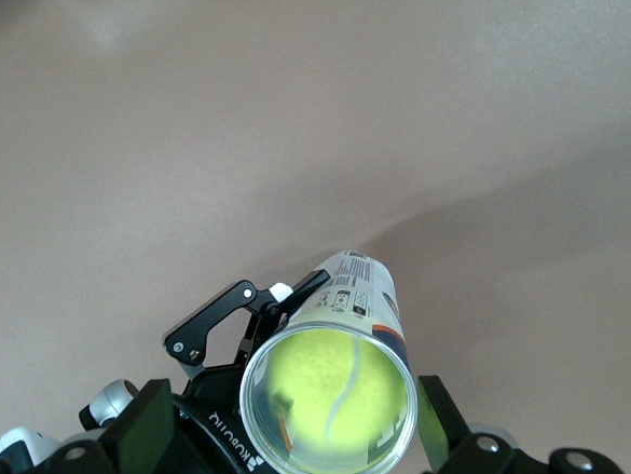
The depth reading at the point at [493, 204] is 372mm.
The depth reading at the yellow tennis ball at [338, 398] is 176mm.
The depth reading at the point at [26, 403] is 584mm.
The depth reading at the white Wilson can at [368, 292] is 209mm.
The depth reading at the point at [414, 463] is 456mm.
